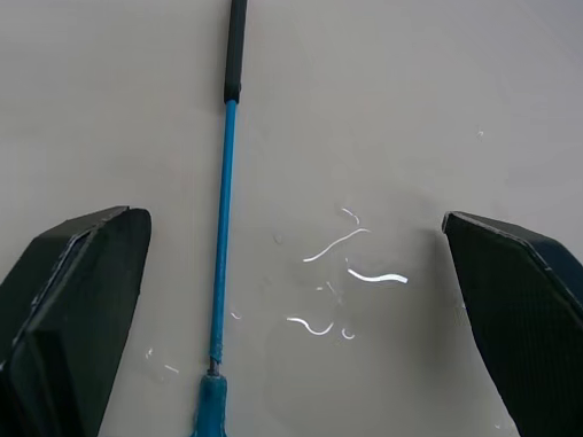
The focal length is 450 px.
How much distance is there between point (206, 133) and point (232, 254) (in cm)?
3.0

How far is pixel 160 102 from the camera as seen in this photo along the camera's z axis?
0.11m

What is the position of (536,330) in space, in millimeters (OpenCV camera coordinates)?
(37, 17, 69)

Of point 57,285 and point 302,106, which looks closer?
point 57,285

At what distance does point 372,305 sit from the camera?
103mm

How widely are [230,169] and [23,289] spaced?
0.178ft

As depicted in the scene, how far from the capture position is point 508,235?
3.05 inches

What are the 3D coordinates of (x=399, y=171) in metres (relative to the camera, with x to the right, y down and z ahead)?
(0.027, -0.012, 0.113)

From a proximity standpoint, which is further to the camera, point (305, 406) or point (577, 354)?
point (305, 406)

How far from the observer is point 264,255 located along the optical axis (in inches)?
4.02

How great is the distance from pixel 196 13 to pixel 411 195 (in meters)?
0.07

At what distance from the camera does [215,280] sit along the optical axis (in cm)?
9.8

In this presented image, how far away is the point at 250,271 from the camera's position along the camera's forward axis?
3.96 inches

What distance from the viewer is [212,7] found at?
0.12 metres

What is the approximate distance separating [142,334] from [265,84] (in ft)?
0.22

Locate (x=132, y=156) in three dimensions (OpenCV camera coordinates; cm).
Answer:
(-3.7, -1.4, 10.4)

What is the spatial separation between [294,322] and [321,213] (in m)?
0.03

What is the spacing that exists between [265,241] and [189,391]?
3.5 cm

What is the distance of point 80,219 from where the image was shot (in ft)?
0.26

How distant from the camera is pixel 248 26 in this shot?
0.12 metres

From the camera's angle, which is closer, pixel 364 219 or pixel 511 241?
pixel 511 241
